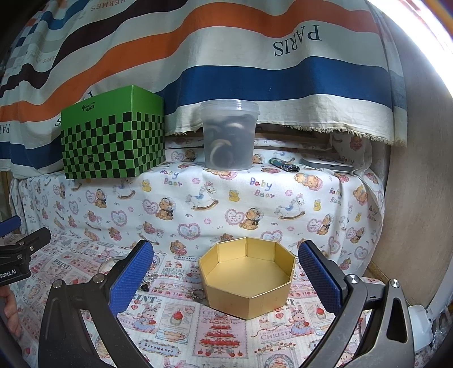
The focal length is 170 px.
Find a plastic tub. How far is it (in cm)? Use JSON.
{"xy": [228, 120], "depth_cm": 23.2}
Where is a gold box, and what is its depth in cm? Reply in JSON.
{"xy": [246, 274], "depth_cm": 23.2}
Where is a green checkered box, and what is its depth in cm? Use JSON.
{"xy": [112, 133], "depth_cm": 19.8}
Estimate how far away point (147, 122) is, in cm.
24.2
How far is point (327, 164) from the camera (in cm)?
26.7
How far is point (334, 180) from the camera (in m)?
0.235
